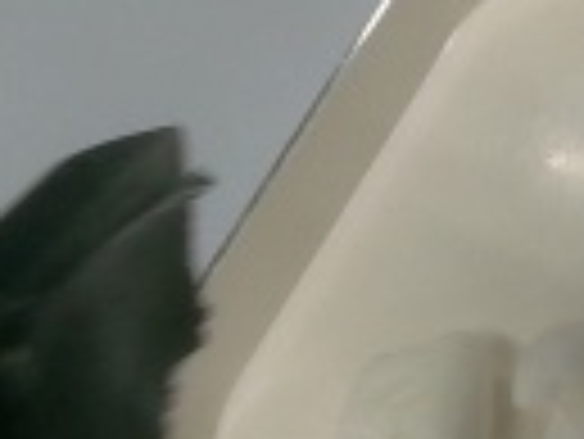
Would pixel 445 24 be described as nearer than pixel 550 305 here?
No

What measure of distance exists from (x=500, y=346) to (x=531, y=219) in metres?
0.026

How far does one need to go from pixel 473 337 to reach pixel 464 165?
0.146 ft

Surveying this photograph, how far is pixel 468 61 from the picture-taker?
8.52 inches

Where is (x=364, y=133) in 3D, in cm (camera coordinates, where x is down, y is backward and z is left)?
(-1.9, -21.6, -1.6)

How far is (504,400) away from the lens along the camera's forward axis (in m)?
0.177

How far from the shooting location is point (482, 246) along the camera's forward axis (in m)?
0.193

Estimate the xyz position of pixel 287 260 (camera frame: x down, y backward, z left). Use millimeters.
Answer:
(8, -213, 0)

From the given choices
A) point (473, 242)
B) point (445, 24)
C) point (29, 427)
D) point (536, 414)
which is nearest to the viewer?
point (29, 427)

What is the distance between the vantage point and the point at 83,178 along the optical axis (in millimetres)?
90

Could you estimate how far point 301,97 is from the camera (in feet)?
0.805

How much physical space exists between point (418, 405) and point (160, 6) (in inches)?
6.84

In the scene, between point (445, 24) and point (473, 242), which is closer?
point (473, 242)

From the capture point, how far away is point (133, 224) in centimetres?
8.5

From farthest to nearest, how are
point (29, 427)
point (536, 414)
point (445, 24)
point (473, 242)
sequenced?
1. point (445, 24)
2. point (473, 242)
3. point (536, 414)
4. point (29, 427)

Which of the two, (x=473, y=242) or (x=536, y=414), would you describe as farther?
(x=473, y=242)

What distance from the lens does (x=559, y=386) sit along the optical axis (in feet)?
0.561

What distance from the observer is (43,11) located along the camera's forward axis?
334 millimetres

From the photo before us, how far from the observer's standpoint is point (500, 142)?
20.2cm

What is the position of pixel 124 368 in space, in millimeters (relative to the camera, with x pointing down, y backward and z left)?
(12, -85, 13)

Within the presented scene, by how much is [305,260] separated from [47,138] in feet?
0.378

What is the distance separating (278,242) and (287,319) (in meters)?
0.017

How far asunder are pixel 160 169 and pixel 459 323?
0.106 metres
